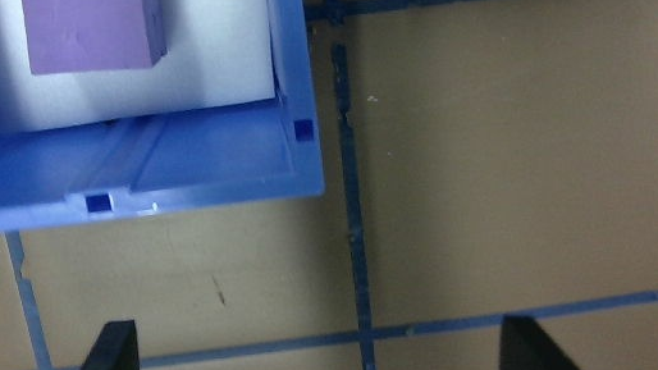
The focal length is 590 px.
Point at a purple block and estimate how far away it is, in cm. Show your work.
Location: (90, 0)
Edge pixels: (25, 13), (159, 5)
Size in pixels = sqrt((159 - 25)^2 + (13 - 5)^2) = 134 px
Real size: about 7.0 cm
Distance from the camera = focal length * real size / size in pixels = 590 * 7.0 / 134 = 30.8 cm
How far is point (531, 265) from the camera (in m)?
0.433
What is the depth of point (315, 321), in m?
0.441
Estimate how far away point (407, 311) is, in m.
0.440
